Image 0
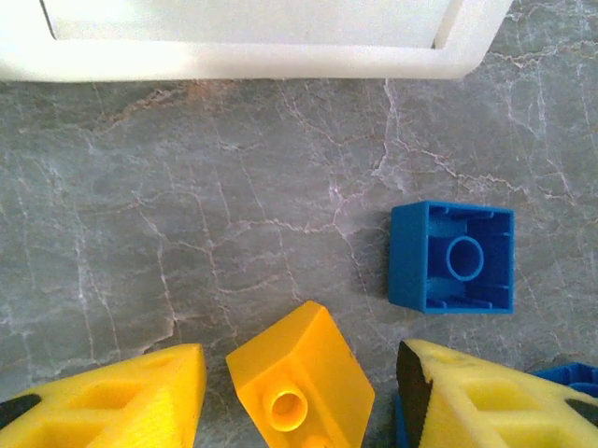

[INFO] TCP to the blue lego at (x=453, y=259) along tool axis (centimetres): 3.0
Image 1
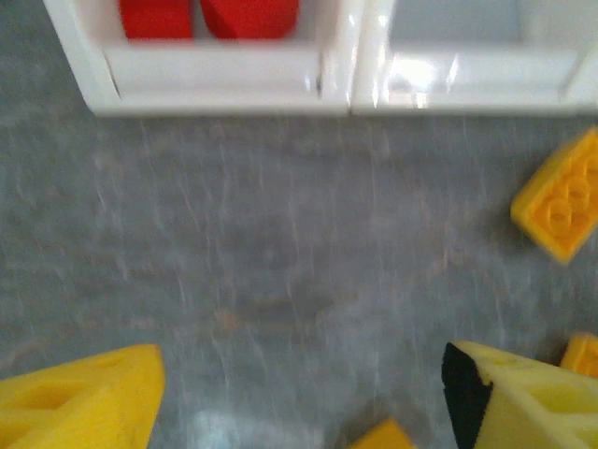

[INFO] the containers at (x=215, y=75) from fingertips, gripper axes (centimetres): left by 3.7, up by 6.1 and forward by 10.3
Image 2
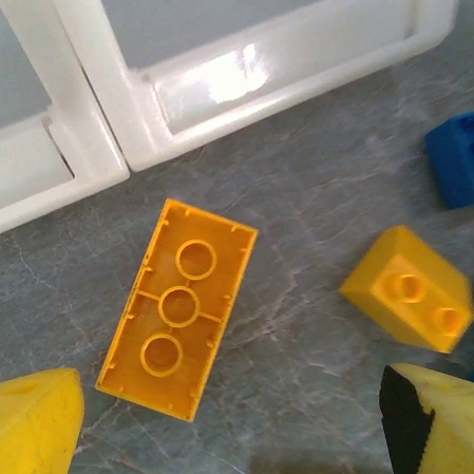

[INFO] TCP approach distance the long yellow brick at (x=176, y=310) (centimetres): 4.1
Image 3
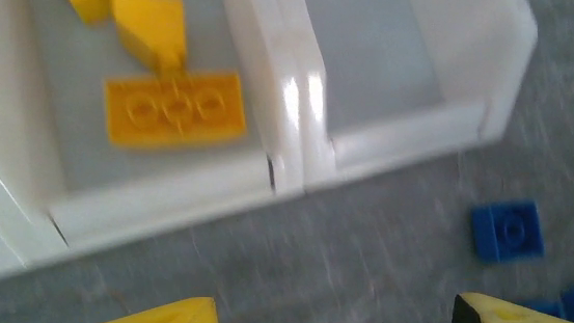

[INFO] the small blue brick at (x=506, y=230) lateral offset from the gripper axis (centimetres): right by 9.9
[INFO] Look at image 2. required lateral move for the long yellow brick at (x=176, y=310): left
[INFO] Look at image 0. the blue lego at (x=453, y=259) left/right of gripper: right
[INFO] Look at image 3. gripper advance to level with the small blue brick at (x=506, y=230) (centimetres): 12.6
